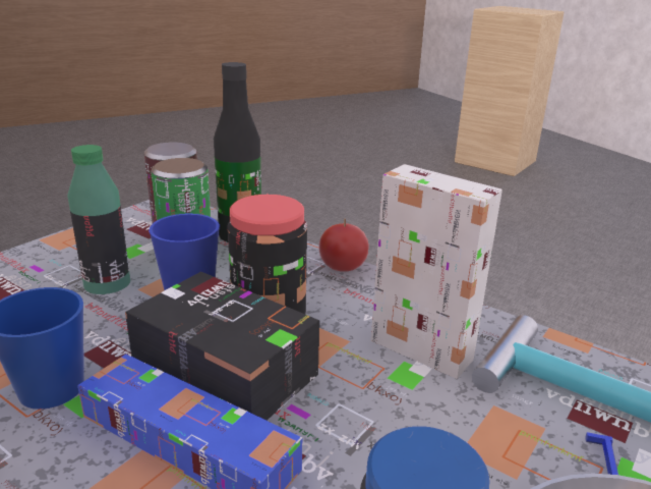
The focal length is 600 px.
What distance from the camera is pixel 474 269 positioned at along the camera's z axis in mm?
515

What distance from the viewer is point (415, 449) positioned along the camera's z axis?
0.281 m

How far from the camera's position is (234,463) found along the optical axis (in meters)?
0.425

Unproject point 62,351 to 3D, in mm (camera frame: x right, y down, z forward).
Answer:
(-217, 89, 499)

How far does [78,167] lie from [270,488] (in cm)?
39.8

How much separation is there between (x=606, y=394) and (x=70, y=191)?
0.568 m

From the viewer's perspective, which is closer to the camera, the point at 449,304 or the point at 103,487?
the point at 103,487

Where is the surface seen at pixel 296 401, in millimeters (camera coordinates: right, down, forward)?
(-26, 140, 534)

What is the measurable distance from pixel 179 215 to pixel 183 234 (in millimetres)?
23

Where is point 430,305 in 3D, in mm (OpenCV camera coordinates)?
(98, 57, 555)

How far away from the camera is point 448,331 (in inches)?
21.80

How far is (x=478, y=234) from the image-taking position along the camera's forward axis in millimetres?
499

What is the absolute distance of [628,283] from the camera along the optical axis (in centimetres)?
204.1

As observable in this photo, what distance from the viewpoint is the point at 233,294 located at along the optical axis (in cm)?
57.5

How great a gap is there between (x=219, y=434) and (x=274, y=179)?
2.455m

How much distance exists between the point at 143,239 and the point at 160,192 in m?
0.129

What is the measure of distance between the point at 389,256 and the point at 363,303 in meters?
0.133

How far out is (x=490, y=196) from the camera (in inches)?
19.54

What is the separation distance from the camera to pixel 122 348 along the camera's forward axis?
0.598 meters
